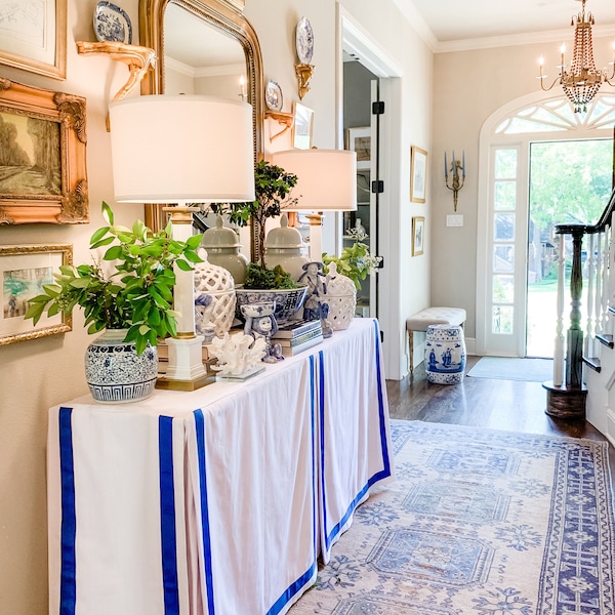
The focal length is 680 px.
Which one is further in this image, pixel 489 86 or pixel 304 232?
pixel 489 86

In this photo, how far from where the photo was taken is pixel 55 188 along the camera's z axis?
5.58 ft

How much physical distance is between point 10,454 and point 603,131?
576 centimetres

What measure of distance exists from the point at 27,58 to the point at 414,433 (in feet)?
10.2

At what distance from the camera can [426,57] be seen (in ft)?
20.3

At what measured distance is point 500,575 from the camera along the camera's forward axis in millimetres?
2408

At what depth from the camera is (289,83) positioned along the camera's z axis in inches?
127

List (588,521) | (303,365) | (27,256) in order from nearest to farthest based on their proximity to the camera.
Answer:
(27,256) → (303,365) → (588,521)

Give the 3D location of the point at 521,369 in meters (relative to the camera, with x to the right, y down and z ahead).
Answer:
(1.83, 0.53, 5.86)

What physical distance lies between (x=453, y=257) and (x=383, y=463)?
12.3 ft

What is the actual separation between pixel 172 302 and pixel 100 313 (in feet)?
0.78

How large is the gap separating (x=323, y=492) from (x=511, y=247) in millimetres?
4541

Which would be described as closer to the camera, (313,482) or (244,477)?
(244,477)

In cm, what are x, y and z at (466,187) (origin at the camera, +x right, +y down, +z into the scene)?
(150, -113, 643)

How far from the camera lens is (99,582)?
5.43 feet

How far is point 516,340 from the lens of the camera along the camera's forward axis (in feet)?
21.0

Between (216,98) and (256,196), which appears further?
(256,196)

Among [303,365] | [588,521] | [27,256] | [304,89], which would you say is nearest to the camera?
[27,256]

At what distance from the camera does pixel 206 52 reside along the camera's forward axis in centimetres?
243

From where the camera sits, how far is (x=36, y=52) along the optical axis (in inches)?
64.2

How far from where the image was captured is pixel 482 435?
4.02 metres

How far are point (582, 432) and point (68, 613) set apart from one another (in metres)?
3.26

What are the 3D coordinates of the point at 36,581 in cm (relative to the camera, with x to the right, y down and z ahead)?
(-68, 69, 172)
